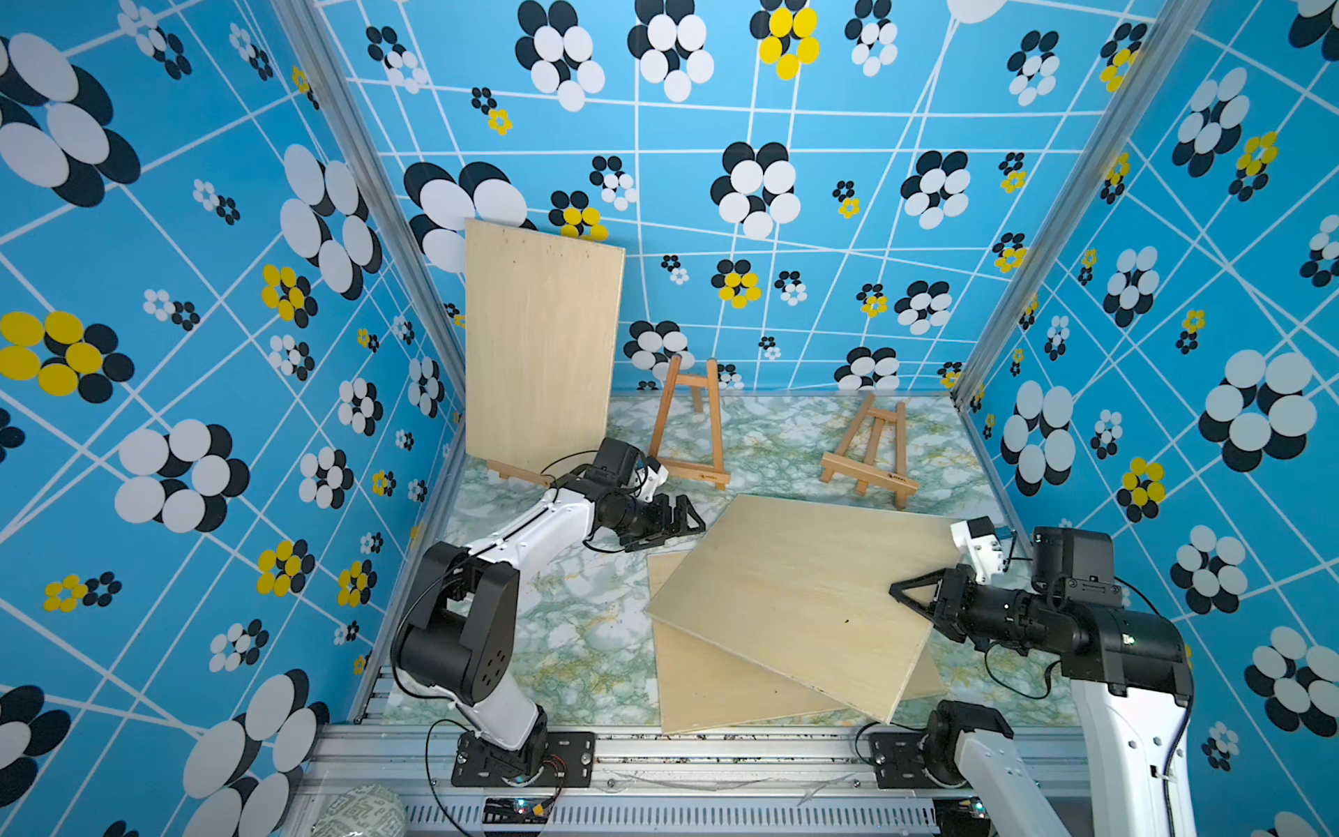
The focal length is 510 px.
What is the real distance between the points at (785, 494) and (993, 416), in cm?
52.7
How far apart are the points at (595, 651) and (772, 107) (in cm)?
92.9
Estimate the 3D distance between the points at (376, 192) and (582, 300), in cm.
39.9
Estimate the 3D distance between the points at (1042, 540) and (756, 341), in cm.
74.8
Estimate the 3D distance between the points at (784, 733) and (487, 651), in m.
0.532
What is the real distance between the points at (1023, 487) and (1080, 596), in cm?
64.9
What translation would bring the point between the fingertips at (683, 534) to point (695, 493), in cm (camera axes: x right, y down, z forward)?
2.4, -5.2, 17.4
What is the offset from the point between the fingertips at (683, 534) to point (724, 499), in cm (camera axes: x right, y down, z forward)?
8.2, -4.1, 16.3
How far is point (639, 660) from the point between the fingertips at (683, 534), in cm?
21.8
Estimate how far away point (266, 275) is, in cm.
67.5
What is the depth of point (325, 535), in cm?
80.2
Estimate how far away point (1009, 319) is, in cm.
105.7
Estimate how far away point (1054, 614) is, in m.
0.468
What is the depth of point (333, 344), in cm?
80.3
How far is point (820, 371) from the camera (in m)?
1.235
